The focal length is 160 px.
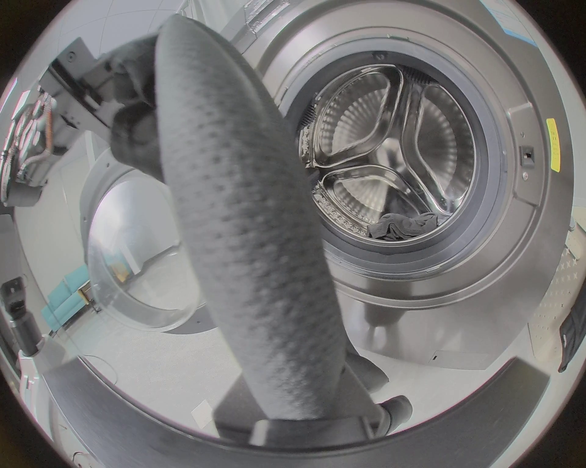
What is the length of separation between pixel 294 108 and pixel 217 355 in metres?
0.76

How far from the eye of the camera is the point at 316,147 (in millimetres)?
494

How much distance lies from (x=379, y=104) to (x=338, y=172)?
0.787 feet

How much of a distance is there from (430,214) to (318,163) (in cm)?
37.9

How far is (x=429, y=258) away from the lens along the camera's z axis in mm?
172

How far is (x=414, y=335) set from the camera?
0.23 meters

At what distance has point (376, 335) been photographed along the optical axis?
0.975 feet

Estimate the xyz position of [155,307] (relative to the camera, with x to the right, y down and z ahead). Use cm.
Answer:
(-30.0, 16.1, 25.8)

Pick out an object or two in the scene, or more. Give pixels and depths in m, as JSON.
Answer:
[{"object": "shiny steel drum", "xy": [391, 141], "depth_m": 0.335}]

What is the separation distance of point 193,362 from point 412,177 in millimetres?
974

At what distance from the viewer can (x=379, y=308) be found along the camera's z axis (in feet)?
0.84

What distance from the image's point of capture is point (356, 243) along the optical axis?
0.30 metres

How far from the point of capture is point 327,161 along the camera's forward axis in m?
0.49

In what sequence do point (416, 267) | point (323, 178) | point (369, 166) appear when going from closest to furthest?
point (416, 267)
point (369, 166)
point (323, 178)

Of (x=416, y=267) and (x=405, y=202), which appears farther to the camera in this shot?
(x=405, y=202)

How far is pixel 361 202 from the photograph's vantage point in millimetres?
515

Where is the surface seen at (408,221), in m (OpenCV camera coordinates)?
(0.242, -0.026, 0.289)

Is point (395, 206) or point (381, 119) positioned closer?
point (381, 119)
